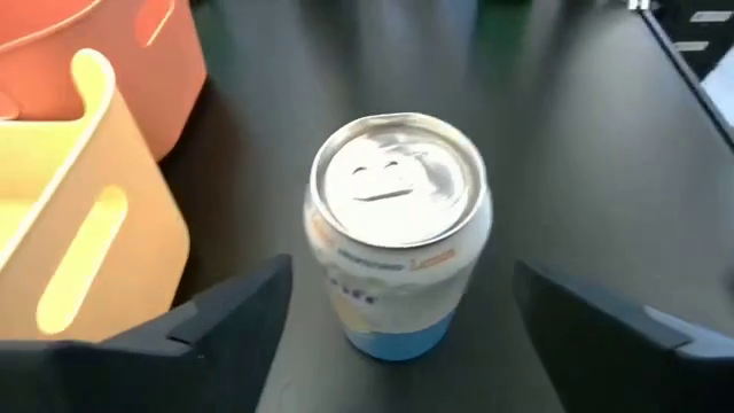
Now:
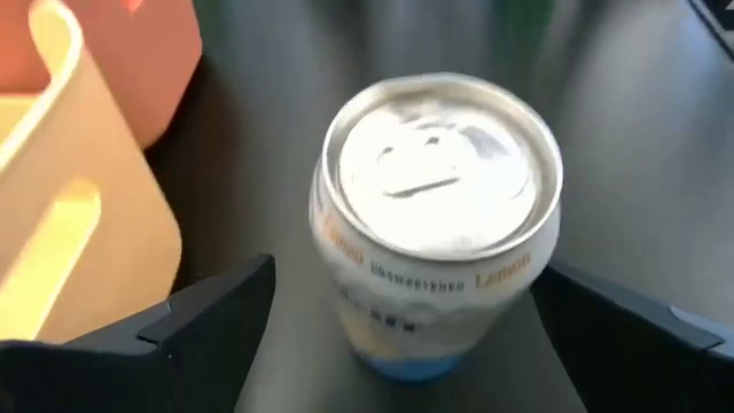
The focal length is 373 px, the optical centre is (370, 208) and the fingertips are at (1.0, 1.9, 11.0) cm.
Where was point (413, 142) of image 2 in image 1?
[379, 163]
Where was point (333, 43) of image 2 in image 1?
[328, 68]
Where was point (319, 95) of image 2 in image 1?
[317, 112]
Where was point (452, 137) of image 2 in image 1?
[408, 161]
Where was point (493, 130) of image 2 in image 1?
[439, 153]
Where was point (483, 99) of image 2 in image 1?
[433, 129]
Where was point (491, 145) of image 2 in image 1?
[436, 166]
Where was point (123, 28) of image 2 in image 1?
[139, 60]
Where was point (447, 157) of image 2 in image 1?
[404, 175]
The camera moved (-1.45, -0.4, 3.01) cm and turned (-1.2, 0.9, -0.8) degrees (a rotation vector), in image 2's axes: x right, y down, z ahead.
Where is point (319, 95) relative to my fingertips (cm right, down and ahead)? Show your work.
Match in image 1: (317, 112)
Lens distortion: small
With the camera's turn undone = (317, 112) rotated by (1.2, -0.9, 0.8) degrees = (312, 103)
Parallax in y = 103 - 95 = 8 px, too small to triangulate
Estimated depth ≈ 27.5 cm
Right of the camera = (x - centre x) * depth / focal length = (319 - 370) * 27.5 / 373 = -3.8 cm
Down from the camera = (y - centre y) * depth / focal length = (95 - 208) * 27.5 / 373 = -8.3 cm
From the fingertips = (right, down, depth) - fingertips = (-3.8, -8.3, 27.5) - (1.0, 1.9, 11.0) = (-4.8, -10.2, 16.5) cm
Between the fingers? no
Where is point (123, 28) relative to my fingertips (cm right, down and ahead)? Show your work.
Match in image 1: (139, 60)
Lens distortion: small
With the camera's turn undone = (139, 60) rotated by (1.2, -0.9, 0.8) degrees = (131, 46)
Parallax in y = 46 - 28 = 18 px
Pixels from centre = 46 - 208 = -162 px
Depth = (focal length * move down - pixels from centre * move ahead) / parallax = (373 * (-0.4) - (-162) * 3.01) / 18 = (-149.2 - (-487.62)) / 18 = 338.42 / 18 = 18.8 cm
Right of the camera ≈ -12.6 cm
Down from the camera ≈ -9.3 cm
From the fingertips = (right, down, depth) - fingertips = (-12.6, -9.3, 18.8) - (1.0, 1.9, 11.0) = (-13.6, -11.2, 7.8) cm
Between the fingers? no
